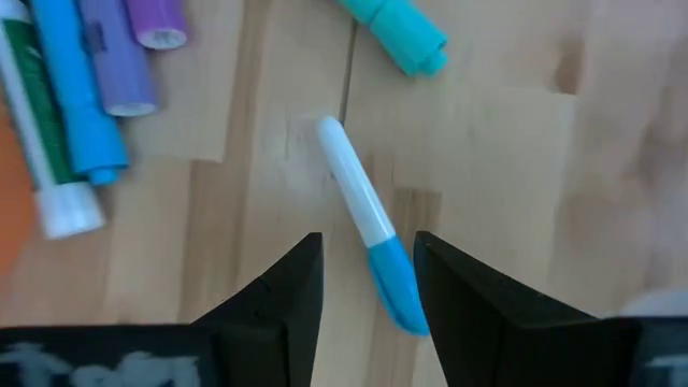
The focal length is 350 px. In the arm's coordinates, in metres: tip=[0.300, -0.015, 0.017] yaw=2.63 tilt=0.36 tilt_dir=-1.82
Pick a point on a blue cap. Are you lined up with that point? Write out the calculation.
Blue cap: pixel (398, 283)
Spot straight below the gripper: (375, 242)
Gap right in the picture ≈ 0.008 m
Gap up in the picture ≈ -0.015 m
Picture right, in the arm's axes = (cos(yaw), sin(yaw)) = (cos(2.63), sin(2.63)) = (-0.872, 0.490)
Picture up, in the arm's axes = (-sin(yaw), cos(yaw)) = (-0.490, -0.872)
Move = gap right × picture right + gap up × picture up = 0.008 × (-0.872, 0.490) + (-0.015) × (-0.490, -0.872) = (0.000, 0.017) m
Target = tip + move = (0.300, -0.015) + (0.000, 0.017) = (0.300, 0.002) m
Length of the move = √(0.000² + 0.017²) = 0.017 m
Lined up (within 0.02 m)? 0.017 < 0.02, so yes
